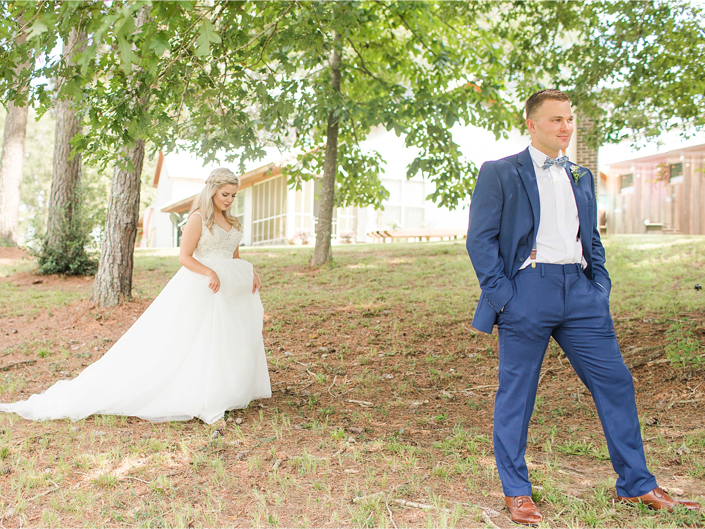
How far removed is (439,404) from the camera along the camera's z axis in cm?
548

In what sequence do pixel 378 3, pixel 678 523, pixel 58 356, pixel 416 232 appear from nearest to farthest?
1. pixel 678 523
2. pixel 58 356
3. pixel 378 3
4. pixel 416 232

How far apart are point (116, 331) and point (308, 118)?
4101 mm

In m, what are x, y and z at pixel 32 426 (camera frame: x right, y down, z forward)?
(-2.63, 1.33, 4.86)

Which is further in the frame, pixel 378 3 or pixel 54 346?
pixel 378 3

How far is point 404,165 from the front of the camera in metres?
26.4

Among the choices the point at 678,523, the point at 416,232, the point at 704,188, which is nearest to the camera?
the point at 678,523

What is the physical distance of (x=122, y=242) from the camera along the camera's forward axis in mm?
8846

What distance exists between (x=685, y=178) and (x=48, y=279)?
61.4 feet

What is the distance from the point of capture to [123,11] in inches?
96.0

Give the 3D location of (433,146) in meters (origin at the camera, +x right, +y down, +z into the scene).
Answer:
(1.16, -1.68, 8.38)

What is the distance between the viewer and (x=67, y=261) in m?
12.4

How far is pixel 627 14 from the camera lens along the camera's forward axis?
286 inches

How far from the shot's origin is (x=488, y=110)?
1011 centimetres

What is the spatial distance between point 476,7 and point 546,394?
22.6 ft

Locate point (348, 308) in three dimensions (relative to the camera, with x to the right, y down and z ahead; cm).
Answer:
(-6, 69, 935)

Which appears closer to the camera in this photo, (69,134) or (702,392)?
(702,392)

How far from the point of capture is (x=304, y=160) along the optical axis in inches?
506

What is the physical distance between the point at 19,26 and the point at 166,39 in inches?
80.2

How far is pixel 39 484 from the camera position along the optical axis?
12.4 ft

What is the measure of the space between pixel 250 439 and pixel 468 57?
27.1 feet

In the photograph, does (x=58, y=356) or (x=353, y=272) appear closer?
(x=58, y=356)

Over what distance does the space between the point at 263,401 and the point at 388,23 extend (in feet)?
26.9
